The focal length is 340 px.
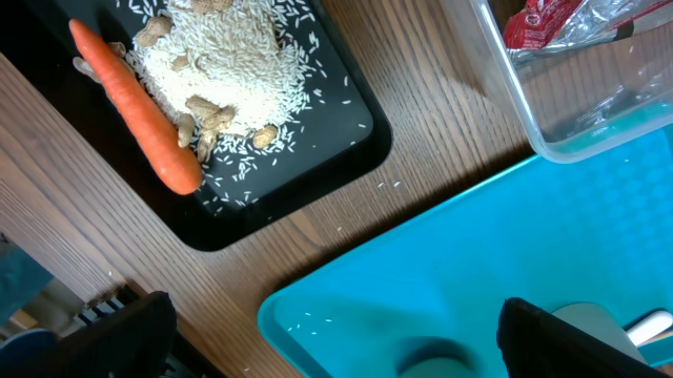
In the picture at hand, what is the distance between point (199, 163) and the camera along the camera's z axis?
0.28 meters

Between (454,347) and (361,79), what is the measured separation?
0.30 m

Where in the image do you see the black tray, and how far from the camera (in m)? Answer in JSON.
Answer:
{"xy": [352, 130], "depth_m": 0.269}

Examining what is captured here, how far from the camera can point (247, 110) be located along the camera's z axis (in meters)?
0.26

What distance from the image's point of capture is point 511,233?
1.010 ft

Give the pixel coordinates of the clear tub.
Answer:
(521, 105)

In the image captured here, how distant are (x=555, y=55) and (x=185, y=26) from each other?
260mm

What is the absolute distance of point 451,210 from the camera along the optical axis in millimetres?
298

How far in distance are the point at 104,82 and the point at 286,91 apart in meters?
0.12

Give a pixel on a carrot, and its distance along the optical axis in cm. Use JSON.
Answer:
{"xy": [138, 105], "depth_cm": 24.1}

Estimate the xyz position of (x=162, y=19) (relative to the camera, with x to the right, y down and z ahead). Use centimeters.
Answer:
(-11.9, -11.6, 23.0)

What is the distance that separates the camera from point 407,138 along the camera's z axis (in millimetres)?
273

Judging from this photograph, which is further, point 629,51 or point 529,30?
point 629,51

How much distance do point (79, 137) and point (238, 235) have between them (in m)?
0.15

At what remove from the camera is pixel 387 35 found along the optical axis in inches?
9.44

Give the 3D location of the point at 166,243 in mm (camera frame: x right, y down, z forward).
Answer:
(-162, 50, 322)

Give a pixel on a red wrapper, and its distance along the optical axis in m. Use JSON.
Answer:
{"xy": [542, 22], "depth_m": 0.195}

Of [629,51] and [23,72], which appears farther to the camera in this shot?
[629,51]

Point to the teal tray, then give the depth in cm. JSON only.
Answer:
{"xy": [421, 274], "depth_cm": 33.0}

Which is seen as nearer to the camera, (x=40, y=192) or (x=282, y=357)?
(x=40, y=192)

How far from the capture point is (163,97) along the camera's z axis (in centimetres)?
25.0

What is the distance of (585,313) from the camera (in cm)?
33.2
